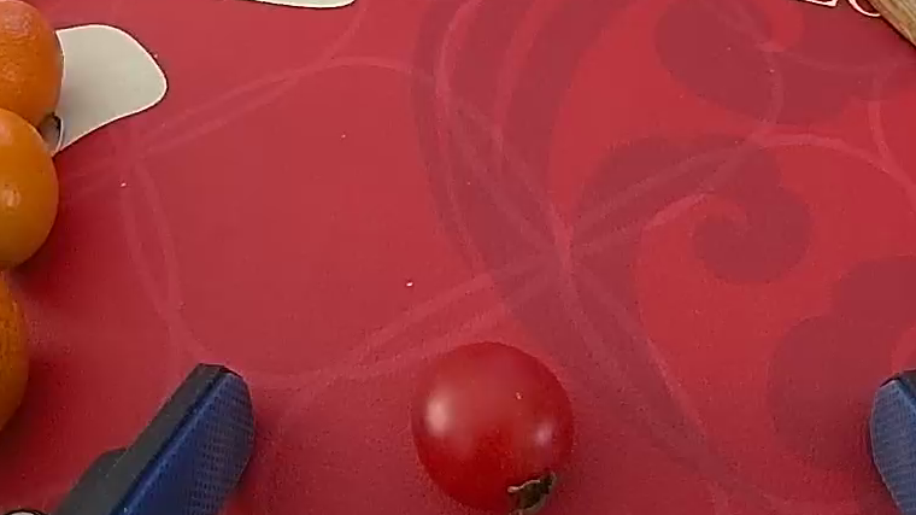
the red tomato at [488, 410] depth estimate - 98 millimeters.
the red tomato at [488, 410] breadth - 24 millimeters.
